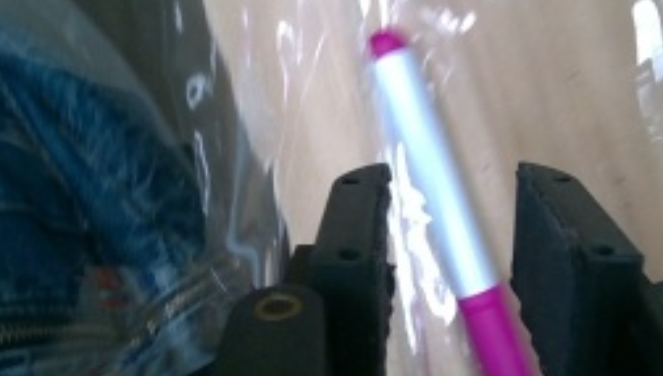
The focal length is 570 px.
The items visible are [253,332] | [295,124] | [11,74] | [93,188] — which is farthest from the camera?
[11,74]

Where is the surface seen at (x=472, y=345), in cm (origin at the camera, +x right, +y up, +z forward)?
(4.9, -5.4, 19.3)

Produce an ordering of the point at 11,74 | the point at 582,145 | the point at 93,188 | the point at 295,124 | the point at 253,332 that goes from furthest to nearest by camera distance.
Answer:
the point at 11,74 > the point at 93,188 > the point at 295,124 > the point at 582,145 > the point at 253,332

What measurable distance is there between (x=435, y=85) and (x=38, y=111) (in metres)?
0.200

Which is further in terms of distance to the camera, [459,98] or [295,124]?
[295,124]

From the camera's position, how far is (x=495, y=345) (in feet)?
0.602

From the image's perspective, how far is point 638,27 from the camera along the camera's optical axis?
16.6cm

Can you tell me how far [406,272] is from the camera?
0.198m

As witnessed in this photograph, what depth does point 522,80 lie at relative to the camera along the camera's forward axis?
0.590ft

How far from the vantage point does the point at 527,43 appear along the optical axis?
0.178m

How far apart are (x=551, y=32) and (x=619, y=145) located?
0.042 m

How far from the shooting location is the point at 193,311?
0.262m

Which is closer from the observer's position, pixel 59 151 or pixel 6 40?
pixel 59 151

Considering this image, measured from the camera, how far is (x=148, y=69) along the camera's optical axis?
29.5 cm

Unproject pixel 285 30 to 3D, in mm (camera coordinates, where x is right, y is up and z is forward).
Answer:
(-16, 56, 205)

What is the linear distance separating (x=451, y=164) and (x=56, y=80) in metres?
0.212

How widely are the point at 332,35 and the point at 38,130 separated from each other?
6.41 inches

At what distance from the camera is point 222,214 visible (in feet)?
0.906

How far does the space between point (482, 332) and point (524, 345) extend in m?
0.016

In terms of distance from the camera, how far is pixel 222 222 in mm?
275

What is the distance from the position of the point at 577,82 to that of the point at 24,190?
0.726 ft

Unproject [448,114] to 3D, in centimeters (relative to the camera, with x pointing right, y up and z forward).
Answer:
(4.0, 2.5, 18.8)

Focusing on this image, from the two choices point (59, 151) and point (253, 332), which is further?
point (59, 151)
